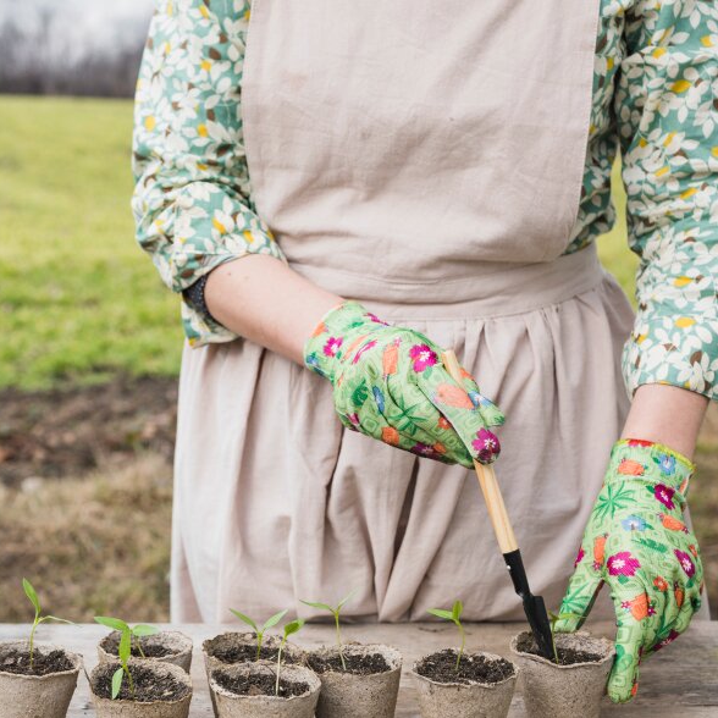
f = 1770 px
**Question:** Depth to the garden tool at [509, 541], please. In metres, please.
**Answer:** The garden tool at [509, 541] sits about 1.198 m away.

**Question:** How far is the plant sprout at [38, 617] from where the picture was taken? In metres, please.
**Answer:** Depth: 1.193 m.

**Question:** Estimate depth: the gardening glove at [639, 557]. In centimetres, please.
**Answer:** About 122.1 cm from the camera.

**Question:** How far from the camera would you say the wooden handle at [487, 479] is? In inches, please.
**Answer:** It's roughly 48.0 in from the lens.

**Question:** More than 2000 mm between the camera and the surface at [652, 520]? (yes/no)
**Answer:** no

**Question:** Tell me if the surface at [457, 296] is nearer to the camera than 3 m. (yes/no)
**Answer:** yes

